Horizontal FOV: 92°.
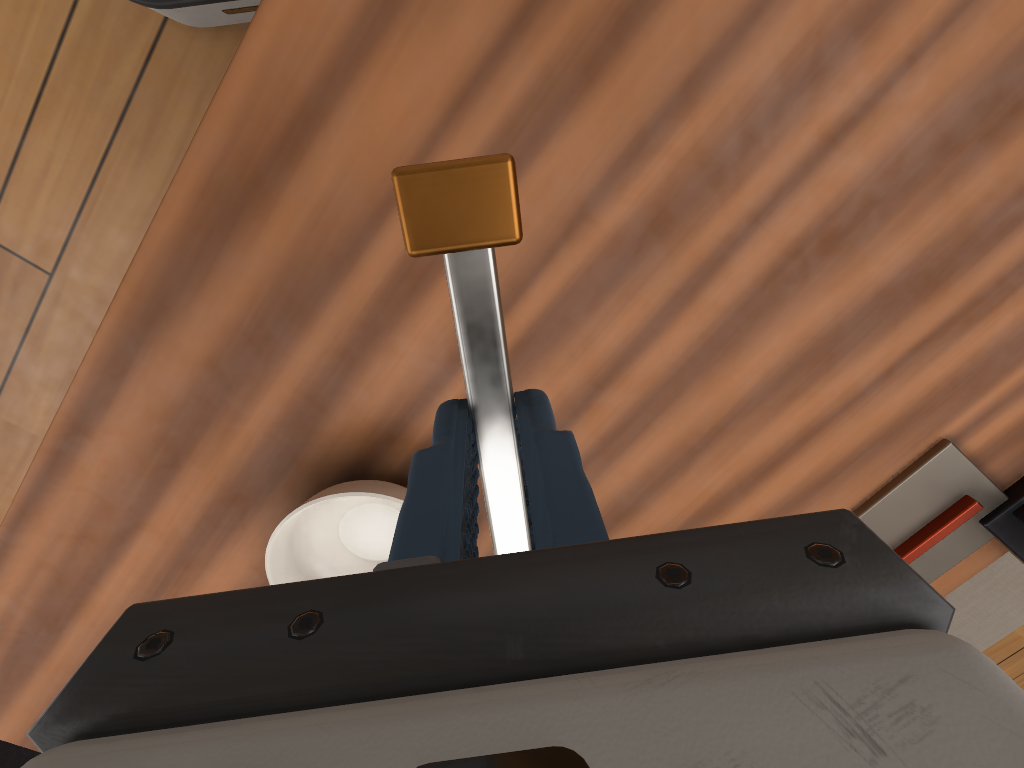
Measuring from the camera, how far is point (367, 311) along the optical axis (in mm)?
326

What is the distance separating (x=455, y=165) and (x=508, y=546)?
0.121 metres

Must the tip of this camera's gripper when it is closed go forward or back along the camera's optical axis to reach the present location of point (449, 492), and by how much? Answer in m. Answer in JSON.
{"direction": "back", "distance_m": 0.050}

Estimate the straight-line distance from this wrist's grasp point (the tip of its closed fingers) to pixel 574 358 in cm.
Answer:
19.3

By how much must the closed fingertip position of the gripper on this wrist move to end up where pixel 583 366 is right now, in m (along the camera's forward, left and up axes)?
(0.187, -0.056, 0.025)

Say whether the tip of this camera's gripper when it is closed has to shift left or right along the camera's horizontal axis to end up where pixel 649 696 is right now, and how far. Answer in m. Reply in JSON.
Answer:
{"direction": "right", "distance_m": 0.020}

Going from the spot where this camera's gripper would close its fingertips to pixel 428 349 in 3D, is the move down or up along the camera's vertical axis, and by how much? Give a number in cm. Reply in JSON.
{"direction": "up", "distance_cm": 3.6}

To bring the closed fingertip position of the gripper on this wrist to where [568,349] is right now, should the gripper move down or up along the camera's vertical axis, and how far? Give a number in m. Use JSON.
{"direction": "up", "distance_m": 0.036}

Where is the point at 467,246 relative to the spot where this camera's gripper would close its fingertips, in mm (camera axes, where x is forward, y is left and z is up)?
(-47, 5, 44)

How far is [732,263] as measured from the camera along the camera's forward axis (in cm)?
32.7

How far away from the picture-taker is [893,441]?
39.1 centimetres

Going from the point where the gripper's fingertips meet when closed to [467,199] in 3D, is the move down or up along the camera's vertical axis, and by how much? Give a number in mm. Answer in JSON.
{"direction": "up", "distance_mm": 54}

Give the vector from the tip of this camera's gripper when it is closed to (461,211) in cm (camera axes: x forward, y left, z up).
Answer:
(-5.0, 0.6, 5.1)

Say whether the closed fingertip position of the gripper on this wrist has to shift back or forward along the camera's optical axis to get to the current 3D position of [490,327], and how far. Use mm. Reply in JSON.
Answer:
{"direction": "back", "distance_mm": 24}

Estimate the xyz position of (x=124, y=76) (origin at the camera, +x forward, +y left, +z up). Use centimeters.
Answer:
(92.2, 71.8, 57.0)

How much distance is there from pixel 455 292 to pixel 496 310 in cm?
1.2

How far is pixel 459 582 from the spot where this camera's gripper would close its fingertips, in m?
0.094

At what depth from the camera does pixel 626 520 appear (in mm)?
408

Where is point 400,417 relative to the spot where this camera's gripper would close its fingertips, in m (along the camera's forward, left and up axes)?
(0.195, 0.075, -0.012)
